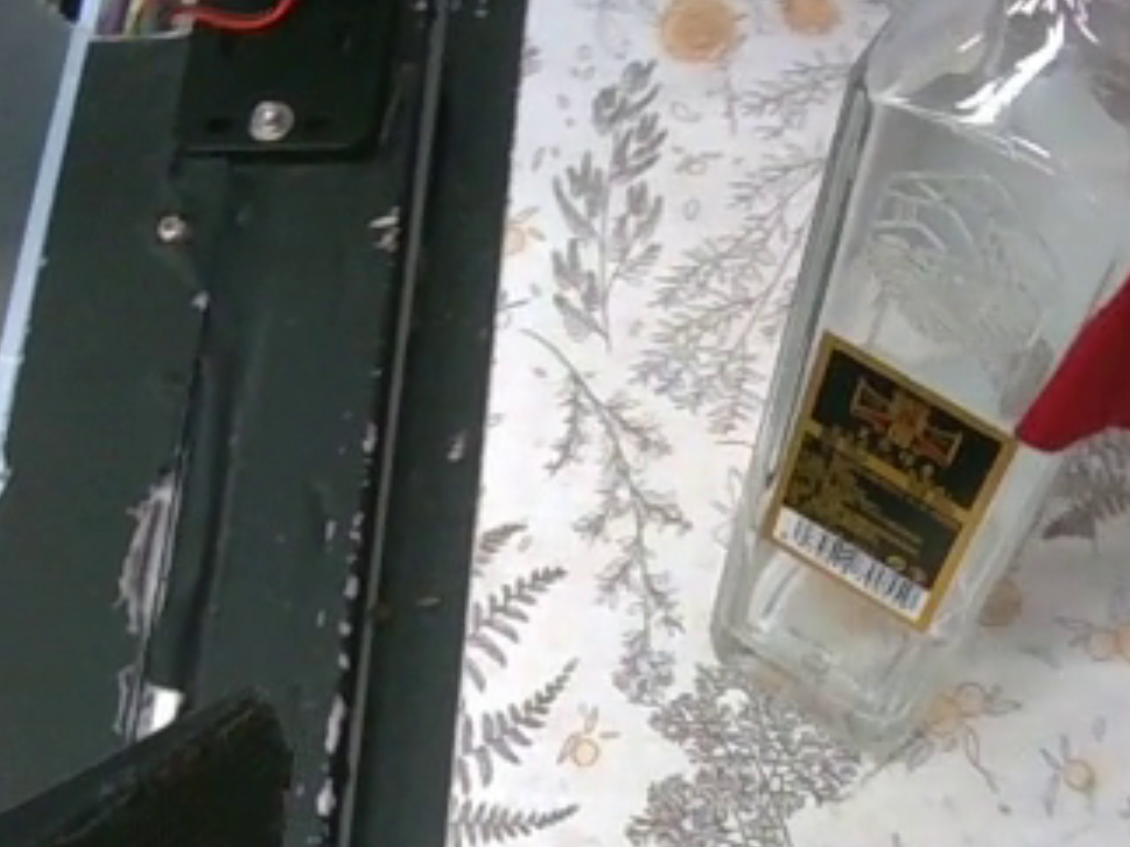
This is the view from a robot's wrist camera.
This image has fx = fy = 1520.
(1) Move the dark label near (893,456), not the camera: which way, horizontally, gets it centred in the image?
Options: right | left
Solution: left
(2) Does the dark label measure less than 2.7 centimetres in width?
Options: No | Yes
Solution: No
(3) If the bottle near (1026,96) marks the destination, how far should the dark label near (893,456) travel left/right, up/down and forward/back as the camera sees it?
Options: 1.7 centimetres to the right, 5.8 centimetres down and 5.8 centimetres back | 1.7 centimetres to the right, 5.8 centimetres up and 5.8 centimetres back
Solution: 1.7 centimetres to the right, 5.8 centimetres up and 5.8 centimetres back
